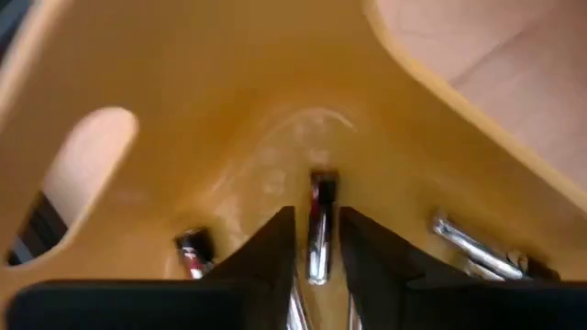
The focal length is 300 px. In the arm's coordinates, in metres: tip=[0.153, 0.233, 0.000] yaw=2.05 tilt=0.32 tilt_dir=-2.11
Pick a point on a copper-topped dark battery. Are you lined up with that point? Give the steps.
Copper-topped dark battery: pixel (323, 178)
Going straight down, the gripper lands at: (323, 220)
Offset right in the image: about 0.000 m
Offset up in the image: about 0.016 m
Image right, in the arm's axes = (cos(yaw), sin(yaw)) = (cos(2.05), sin(2.05)) = (-0.461, 0.887)
Image up, in the arm's axes = (-sin(yaw), cos(yaw)) = (-0.887, -0.461)
Move = offset right * image right + offset up * image up = 0.000 * (-0.461, 0.887) + 0.016 * (-0.887, -0.461) = (-0.014, -0.007) m
Target = tip + move = (0.153, 0.233) + (-0.014, -0.007) = (0.139, 0.226) m
Length of the move = sqrt((-0.014)^2 + (-0.007)^2) = 0.016 m
Lined up (within 0.02 m)? 0.016 < 0.02, so yes
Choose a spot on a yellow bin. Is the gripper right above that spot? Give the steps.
Yellow bin: pixel (270, 88)
Going straight down, the gripper lands at: (323, 220)
Offset right in the image: about -0.019 m
Offset up in the image: about 0.048 m
Image right, in the arm's axes = (cos(yaw), sin(yaw)) = (cos(2.05), sin(2.05)) = (-0.461, 0.887)
Image up, in the arm's axes = (-sin(yaw), cos(yaw)) = (-0.887, -0.461)
Move = offset right * image right + offset up * image up = -0.019 * (-0.461, 0.887) + 0.048 * (-0.887, -0.461) = (-0.034, -0.039) m
Target = tip + move = (0.153, 0.233) + (-0.034, -0.039) = (0.119, 0.194) m
Length of the move = sqrt((-0.034)^2 + (-0.039)^2) = 0.052 m
Lined up (within 0.02 m)? 0.052 >= 0.02, so no
